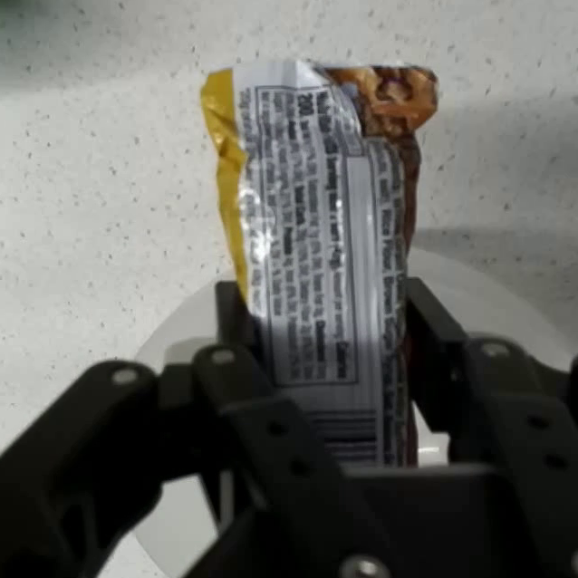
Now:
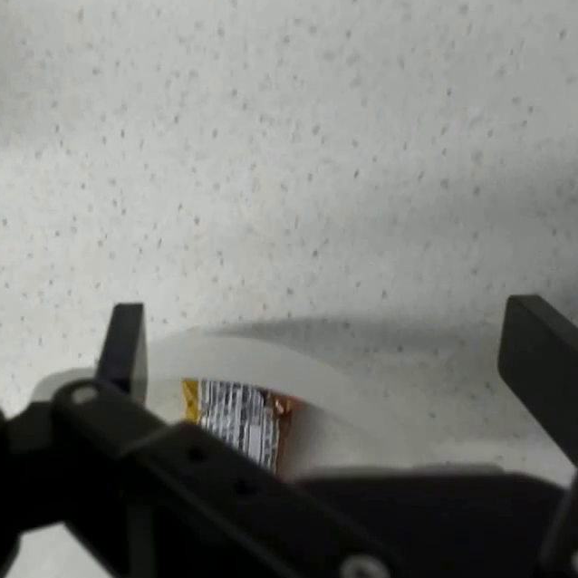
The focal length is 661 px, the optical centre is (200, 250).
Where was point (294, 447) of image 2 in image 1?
hidden
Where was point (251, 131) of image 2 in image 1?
[385, 50]
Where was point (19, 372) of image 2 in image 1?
[143, 282]
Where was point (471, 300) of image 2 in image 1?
out of view
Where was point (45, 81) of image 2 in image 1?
[185, 2]
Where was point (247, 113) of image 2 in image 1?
[383, 32]
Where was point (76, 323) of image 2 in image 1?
[200, 238]
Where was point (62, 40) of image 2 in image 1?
out of view
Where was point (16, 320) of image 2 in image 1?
[143, 234]
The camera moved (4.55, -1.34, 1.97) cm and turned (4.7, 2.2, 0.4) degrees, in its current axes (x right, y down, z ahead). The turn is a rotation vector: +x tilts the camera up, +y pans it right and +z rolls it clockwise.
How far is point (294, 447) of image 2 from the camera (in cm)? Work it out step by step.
Match in image 1: hidden, so can't triangulate
Depth ≈ 28.8 cm
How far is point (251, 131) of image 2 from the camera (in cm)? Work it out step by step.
Match in image 1: (385, 50)
Lens distortion: small
Without the rotation = (385, 50) rotated by (-4.7, -2.2, -0.4) degrees = (353, 108)
Shift in x = 353 − 251 = 102 px
Pixels from centre = 353 − 200 = 153 px
Depth = (focal length × move right − pixels from centre × move ahead) / shift = (661 × 4.55 − 153 × 1.97) / 102 = (3007.55 − 301.41) / 102 = 2706.14 / 102 = 26.5 cm
